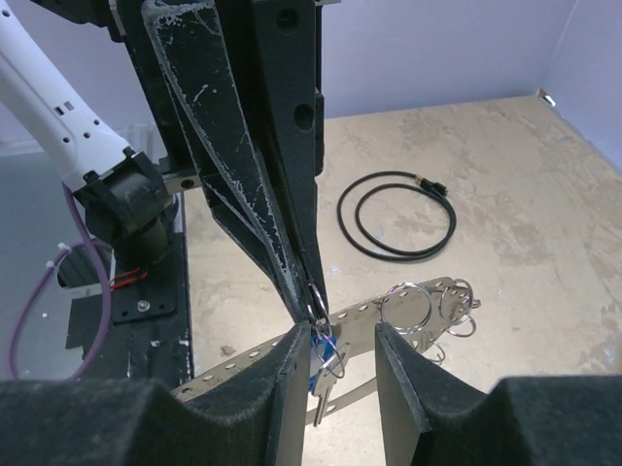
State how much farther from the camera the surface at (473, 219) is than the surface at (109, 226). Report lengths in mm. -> Roughly 147 mm.
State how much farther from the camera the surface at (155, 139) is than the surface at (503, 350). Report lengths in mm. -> Roughly 265 mm.
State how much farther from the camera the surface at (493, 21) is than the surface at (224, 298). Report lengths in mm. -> Roughly 211 mm.
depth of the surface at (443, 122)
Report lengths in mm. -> Roughly 770 mm.
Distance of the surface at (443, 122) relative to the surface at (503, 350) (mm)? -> Roughly 458 mm.
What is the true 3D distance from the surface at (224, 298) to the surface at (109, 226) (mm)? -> Roughly 152 mm.
